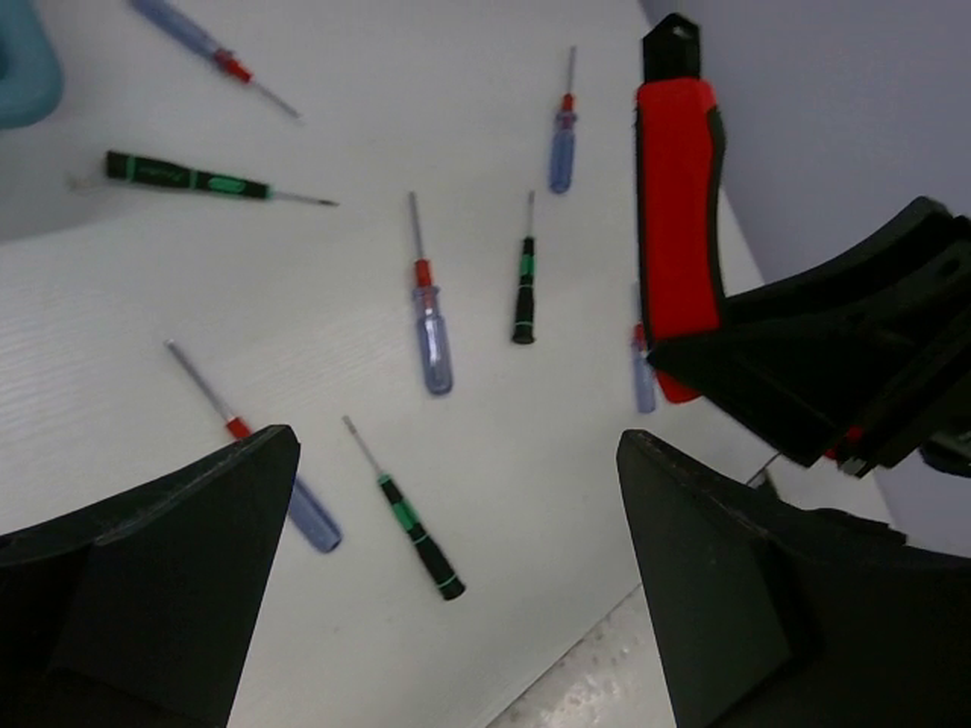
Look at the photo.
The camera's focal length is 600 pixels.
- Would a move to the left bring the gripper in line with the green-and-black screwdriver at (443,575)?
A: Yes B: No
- A
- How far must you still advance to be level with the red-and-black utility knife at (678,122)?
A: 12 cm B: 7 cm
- A
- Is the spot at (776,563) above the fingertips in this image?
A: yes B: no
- B
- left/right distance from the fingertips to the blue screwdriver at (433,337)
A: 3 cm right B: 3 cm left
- B
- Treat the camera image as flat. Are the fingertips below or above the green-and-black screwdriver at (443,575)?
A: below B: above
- B
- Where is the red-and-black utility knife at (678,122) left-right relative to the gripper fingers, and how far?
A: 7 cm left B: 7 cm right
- B
